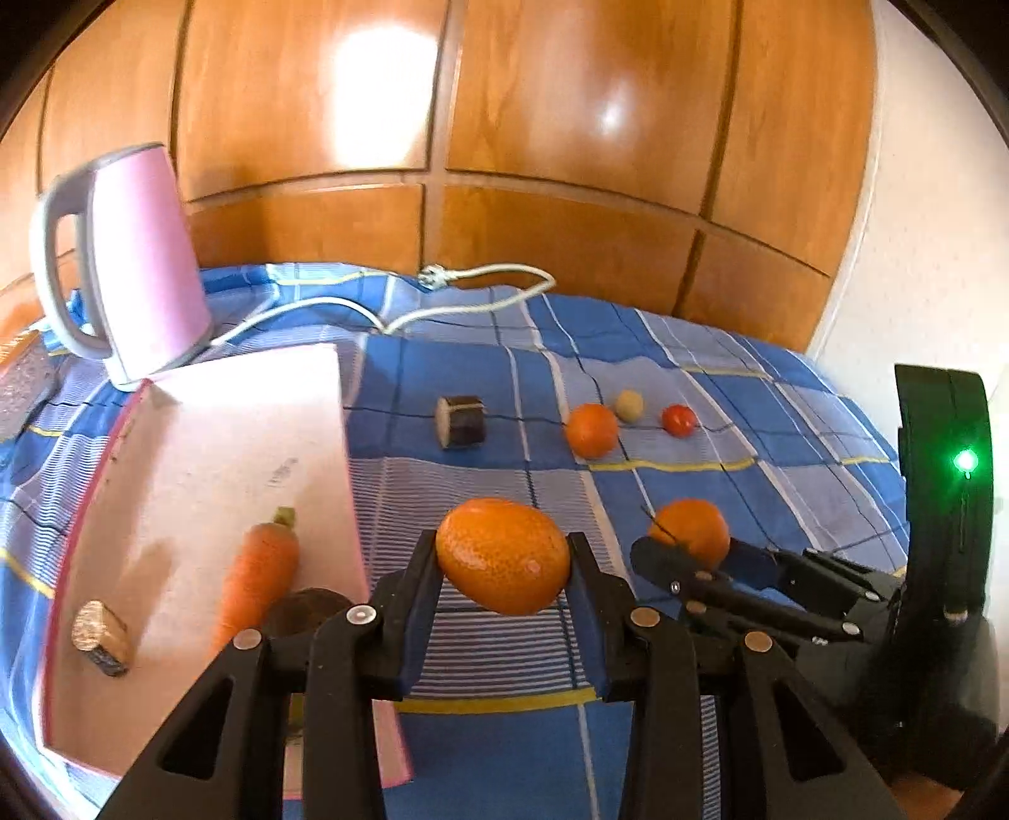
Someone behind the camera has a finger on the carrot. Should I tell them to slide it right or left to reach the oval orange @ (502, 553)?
right
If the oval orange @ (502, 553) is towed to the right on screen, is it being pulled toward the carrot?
no
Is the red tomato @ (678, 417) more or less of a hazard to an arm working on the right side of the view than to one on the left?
more
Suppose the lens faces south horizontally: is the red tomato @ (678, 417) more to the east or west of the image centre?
west
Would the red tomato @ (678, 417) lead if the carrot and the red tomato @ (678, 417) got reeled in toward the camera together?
no
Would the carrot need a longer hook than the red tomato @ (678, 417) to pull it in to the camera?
no
